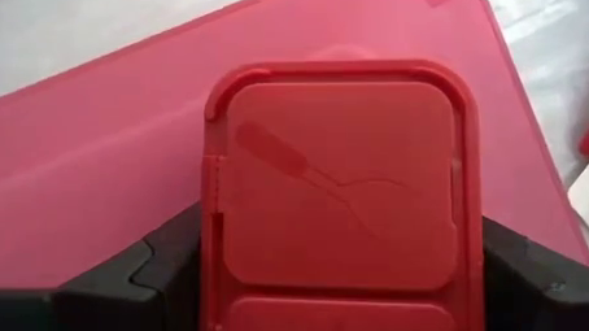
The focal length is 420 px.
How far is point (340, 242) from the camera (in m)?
0.07
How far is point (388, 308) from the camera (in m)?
0.07
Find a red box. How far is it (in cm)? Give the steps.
Location: (341, 227)
Opposite edges: (204, 212), (480, 212)
Size in the image = 480 - 204 = 276 px
True size ≈ 4.6 cm
Depth = focal length * true size / size in the image = 420 * 4.6 / 276 = 7.0 cm
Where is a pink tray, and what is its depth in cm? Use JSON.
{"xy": [18, 190], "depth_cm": 17.0}
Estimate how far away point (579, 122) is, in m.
0.18
